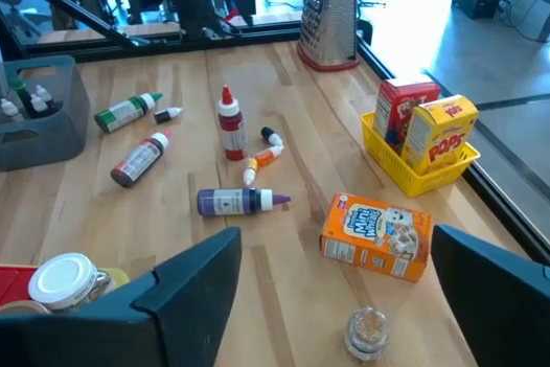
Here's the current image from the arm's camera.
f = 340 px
Operator: How far is the orange box at column 375, row 234 displaced sideways from the gripper fingers? (Unit: m) Count right as positive.
Robot: +0.062
Operator: The white cap at column 62, row 280 — how far ahead of the fingertips along the approach axis? (Unit: m)
Robot: 0.130
Operator: Determine whether the small jar at column 367, row 330 is within 0.51 meters of the end-effector fingertips. Write 1 for yes and 0 for no.
Robot: 1
Operator: How far across, left or right, is the white cap at column 62, row 280 from the jaws? (Unit: m) Count right as positive.
Robot: -0.213
Operator: Up-down offset from the TCP line to the white cap at column 62, row 280, per the wrist camera? (Unit: m) Positive means up.
Robot: -0.112
Operator: how far forward must the claw go to be level with the orange box at column 375, row 234
(Unit: m)
Robot: 0.250
